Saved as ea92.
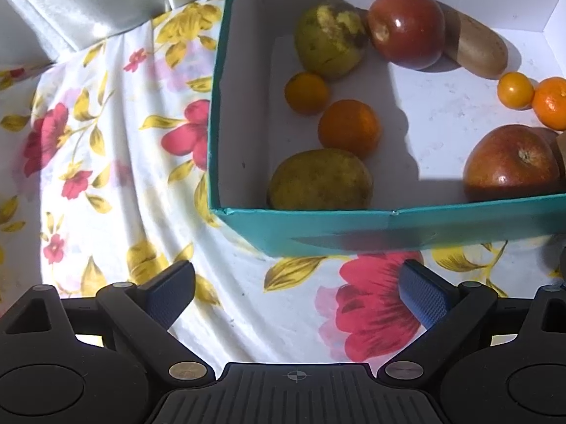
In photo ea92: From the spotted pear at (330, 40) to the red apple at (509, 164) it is 0.150 m.
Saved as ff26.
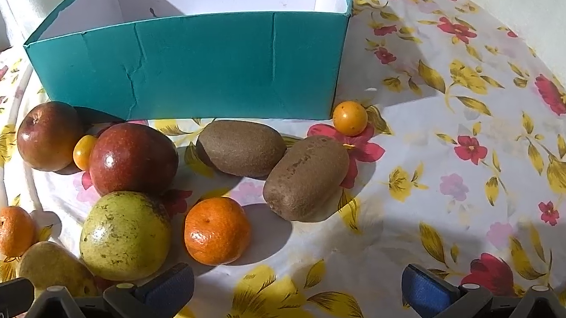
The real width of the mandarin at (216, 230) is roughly 0.043 m.
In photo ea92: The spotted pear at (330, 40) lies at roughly 0.252 m from the camera.
